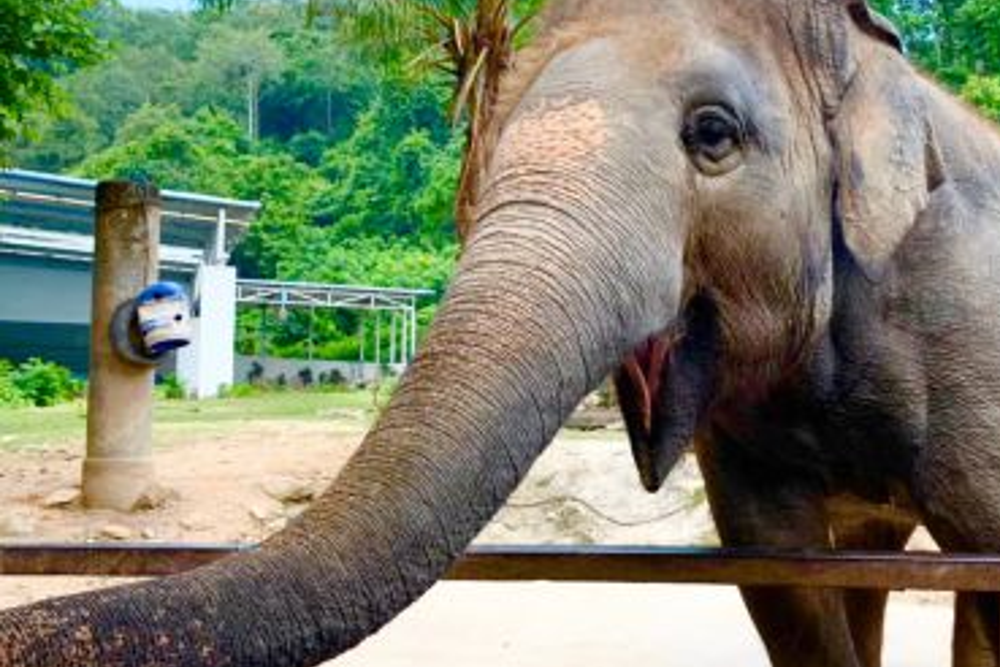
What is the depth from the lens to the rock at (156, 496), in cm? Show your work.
Edges: (132, 507), (180, 499)
Physical span parallel to the image plane ≈ 29.4 cm
Span in pixels = √((180 − 132)² + (507 − 499)²) = 49 px
Focal length ≈ 1530 px
Depth = focal length × physical span / span in pixels = 1530 × 29.4 / 49 = 918.0 cm
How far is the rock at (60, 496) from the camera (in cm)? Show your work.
Edges: (40, 501), (80, 494)
Physical span parallel to the image plane ≈ 24.1 cm
Span in pixels = √((80 − 40)² + (501 − 494)²) = 41 px
Depth = focal length × physical span / span in pixels = 1530 × 24.1 / 41 = 899.3 cm
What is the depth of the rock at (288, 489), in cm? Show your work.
Edges: (261, 487), (320, 487)
Physical span parallel to the image plane ≈ 38.0 cm
Span in pixels = 320 − 261 = 59 px
Depth = focal length × physical span / span in pixels = 1530 × 38.0 / 59 = 985.4 cm
